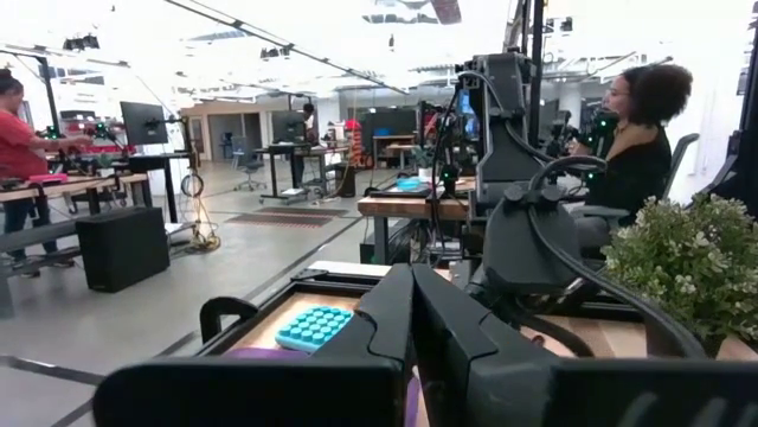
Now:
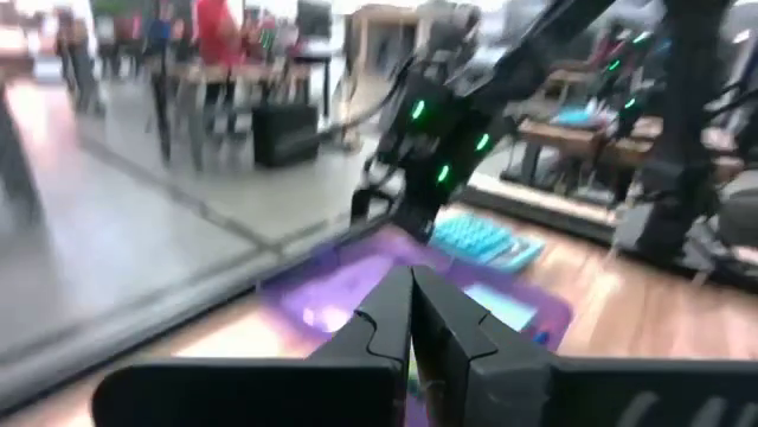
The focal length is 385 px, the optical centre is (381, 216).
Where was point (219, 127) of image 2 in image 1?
[33, 252]
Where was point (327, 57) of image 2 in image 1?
[167, 154]
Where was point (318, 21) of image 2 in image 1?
[149, 120]
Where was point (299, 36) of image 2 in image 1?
[128, 136]
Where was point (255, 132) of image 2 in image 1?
[84, 248]
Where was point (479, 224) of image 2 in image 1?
[331, 312]
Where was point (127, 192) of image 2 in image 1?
out of view
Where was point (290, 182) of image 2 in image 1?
[140, 296]
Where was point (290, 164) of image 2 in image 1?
[137, 275]
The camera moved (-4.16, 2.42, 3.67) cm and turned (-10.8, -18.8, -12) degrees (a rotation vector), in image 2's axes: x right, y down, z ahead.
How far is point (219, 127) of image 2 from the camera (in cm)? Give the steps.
Same point in image 1: (33, 252)
Lens distortion: small
Without the rotation = (33, 252) rotated by (10.8, 18.8, 12) degrees = (218, 131)
Disparity in y = 131 - 127 = 4 px, too small to triangulate
Depth ≈ 404.9 cm
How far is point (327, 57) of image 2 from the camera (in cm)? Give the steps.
Same point in image 1: (167, 154)
Lens distortion: small
Without the rotation = (167, 154) rotated by (10.8, 18.8, 12) degrees = (327, 59)
Disparity in y = 59 - 57 = 2 px, too small to triangulate
Depth ≈ 429.0 cm
